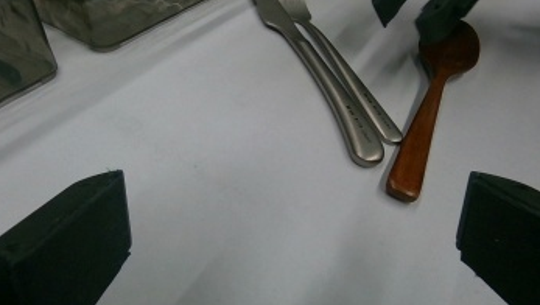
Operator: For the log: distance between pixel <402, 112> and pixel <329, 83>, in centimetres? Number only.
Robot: 4.8
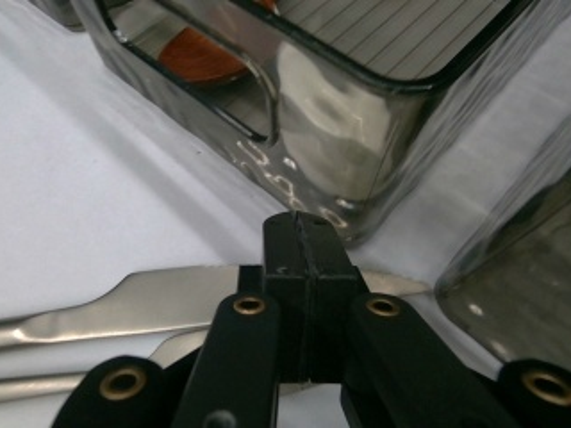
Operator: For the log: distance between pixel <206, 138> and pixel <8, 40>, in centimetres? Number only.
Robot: 13.3
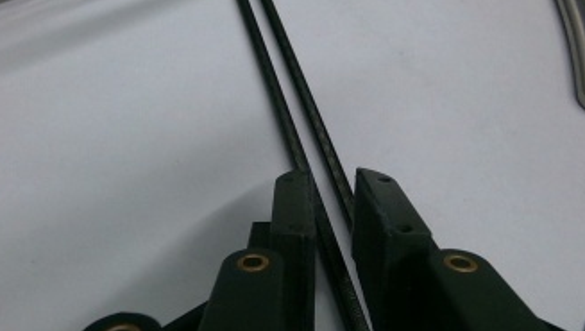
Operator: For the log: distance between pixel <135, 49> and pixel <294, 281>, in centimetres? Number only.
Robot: 11.2
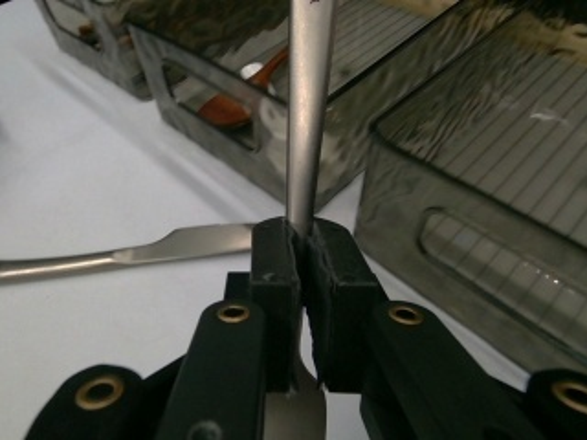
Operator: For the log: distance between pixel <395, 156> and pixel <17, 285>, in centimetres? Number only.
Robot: 20.9
